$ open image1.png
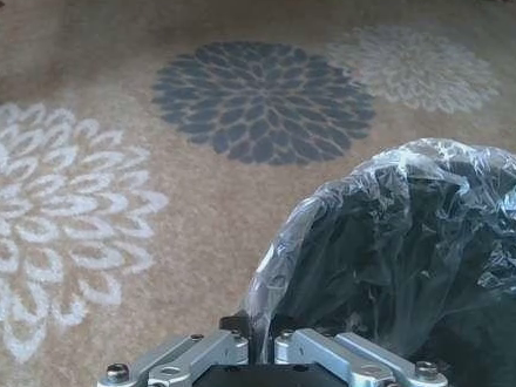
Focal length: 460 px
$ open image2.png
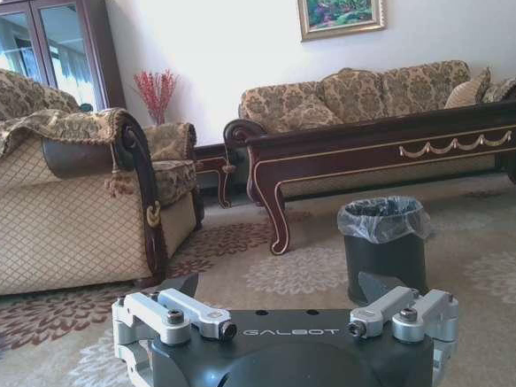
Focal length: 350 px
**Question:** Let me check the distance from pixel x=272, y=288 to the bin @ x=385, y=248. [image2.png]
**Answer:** 44.6 cm

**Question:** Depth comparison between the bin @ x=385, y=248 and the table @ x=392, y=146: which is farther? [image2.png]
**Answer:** The table

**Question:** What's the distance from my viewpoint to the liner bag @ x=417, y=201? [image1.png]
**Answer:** 22.7 cm

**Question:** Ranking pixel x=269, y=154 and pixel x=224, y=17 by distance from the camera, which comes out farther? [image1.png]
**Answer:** Pixel x=224, y=17

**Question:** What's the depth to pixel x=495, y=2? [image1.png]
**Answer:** 125.4 cm

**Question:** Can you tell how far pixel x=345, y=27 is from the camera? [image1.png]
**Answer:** 103.5 cm

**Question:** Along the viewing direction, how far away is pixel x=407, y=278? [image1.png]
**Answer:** 23.1 cm

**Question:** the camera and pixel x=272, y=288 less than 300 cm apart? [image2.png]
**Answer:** Yes

